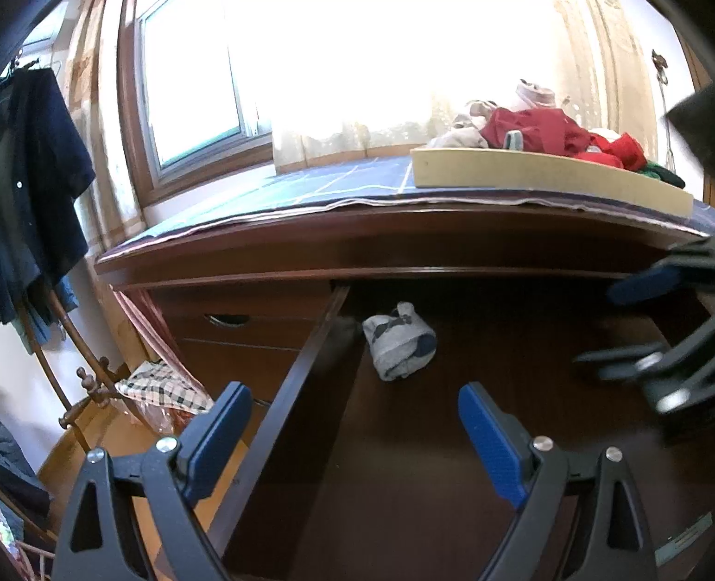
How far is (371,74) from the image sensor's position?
1.837ft

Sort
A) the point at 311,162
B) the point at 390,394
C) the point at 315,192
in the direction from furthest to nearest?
the point at 311,162, the point at 315,192, the point at 390,394

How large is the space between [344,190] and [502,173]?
133 millimetres

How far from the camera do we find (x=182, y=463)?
0.06 m

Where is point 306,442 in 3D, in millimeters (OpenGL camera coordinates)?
(-30, -89, -148)

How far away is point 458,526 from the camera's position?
120 millimetres

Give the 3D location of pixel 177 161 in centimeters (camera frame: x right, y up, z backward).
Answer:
(-74.0, 54.9, -91.6)

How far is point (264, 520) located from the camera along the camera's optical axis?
9.4 cm

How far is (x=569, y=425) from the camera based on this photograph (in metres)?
0.16

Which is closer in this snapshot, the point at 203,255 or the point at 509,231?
the point at 509,231

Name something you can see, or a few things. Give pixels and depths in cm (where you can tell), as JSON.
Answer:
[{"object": "pale tray", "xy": [547, 172], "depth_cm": 17.0}, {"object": "dark garment", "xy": [33, 176]}, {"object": "blue cloth", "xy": [343, 176]}, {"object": "drawer", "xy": [315, 362], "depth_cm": 16.6}, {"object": "dark wooden table", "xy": [362, 241], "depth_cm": 19.7}]

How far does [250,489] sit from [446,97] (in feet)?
2.54

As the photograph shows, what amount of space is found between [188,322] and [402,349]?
12.24 inches

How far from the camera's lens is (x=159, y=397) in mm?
755

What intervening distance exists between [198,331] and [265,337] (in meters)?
0.12

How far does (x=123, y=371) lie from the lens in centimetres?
106.6

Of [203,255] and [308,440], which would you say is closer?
[308,440]

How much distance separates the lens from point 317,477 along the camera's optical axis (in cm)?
15.8
